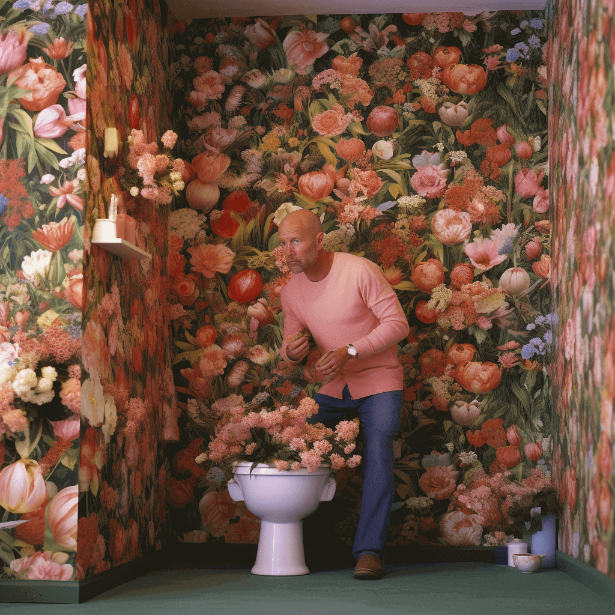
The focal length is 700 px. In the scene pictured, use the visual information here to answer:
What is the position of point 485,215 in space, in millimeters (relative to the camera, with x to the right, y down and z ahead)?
(899, -462, 3520)

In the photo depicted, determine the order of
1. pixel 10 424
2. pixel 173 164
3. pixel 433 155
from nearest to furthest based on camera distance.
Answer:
pixel 10 424 < pixel 173 164 < pixel 433 155

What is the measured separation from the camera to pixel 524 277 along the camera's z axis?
3480 millimetres

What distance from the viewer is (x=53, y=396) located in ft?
7.61

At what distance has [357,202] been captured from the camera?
3578 mm

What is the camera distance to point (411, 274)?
352 cm

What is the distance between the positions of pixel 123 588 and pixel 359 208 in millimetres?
2068

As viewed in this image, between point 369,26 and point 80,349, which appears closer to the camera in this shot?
point 80,349

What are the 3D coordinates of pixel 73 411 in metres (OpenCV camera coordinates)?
(-0.79, 0.35, 2.36)

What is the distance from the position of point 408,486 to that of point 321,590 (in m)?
0.94

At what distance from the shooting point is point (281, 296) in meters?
3.32

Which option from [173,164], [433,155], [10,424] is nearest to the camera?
[10,424]

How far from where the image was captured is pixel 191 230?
11.9 feet

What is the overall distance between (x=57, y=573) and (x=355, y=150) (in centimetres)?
239

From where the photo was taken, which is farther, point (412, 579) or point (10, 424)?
point (412, 579)

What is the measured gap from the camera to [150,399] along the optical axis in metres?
3.22

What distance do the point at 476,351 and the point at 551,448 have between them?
58cm

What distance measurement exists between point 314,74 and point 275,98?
0.24 meters

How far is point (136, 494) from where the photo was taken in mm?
2977

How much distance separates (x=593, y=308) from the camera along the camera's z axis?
267 cm

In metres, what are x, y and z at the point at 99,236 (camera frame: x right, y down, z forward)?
(-0.75, -0.25, 2.51)

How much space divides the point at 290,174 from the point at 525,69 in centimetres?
132

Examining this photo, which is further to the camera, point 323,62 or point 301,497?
point 323,62
